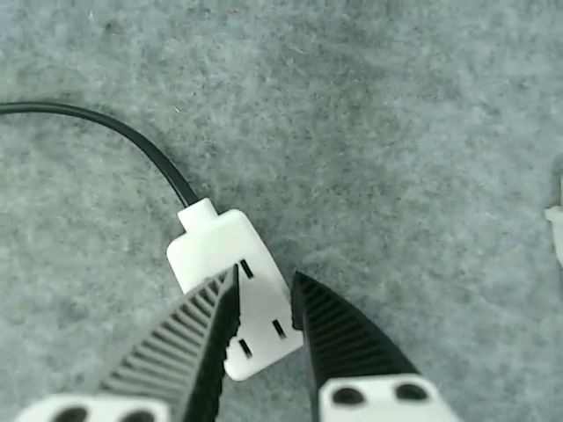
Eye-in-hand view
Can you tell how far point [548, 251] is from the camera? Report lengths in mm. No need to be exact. Approx. 161 millimetres
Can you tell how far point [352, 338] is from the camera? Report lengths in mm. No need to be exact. Approx. 94 millimetres
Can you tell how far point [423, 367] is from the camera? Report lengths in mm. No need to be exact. Approx. 154 millimetres
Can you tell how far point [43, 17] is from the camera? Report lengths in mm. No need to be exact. Approx. 129 millimetres
